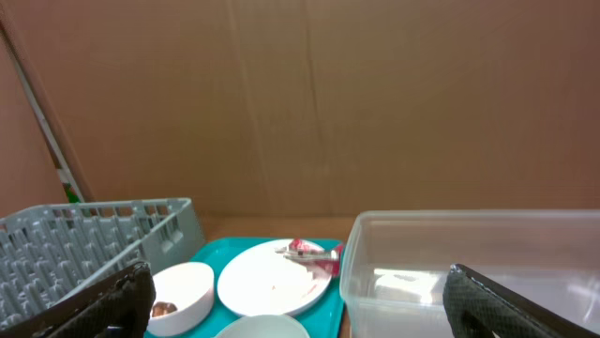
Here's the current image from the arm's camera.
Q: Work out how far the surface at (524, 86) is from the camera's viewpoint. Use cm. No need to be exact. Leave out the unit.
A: 50
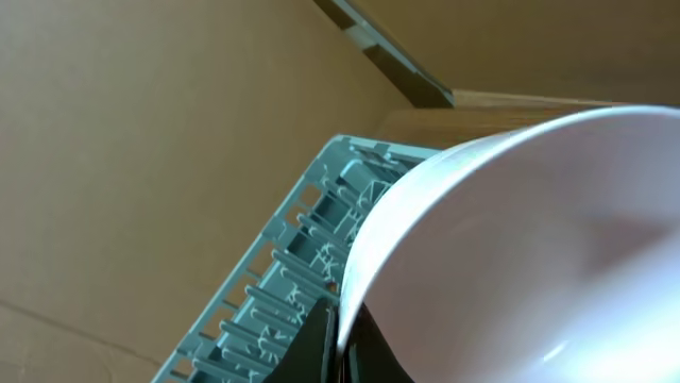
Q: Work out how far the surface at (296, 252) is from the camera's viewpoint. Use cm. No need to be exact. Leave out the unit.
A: 47
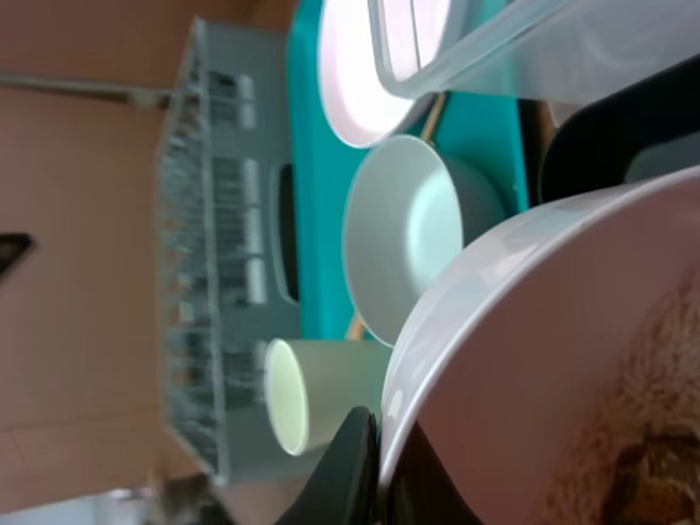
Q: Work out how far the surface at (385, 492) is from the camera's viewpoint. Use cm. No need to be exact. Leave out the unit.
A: 7
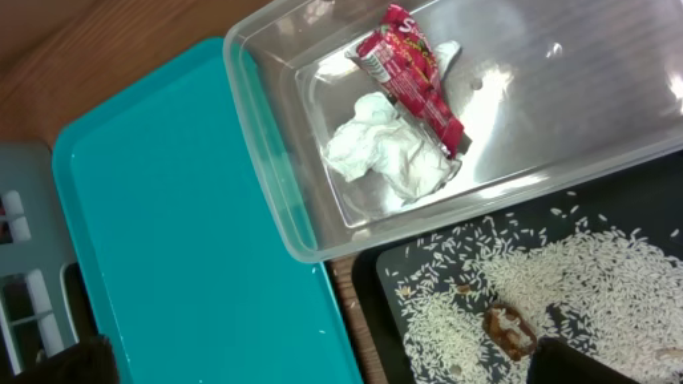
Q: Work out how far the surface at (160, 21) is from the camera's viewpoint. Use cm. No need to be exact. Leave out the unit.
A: 47
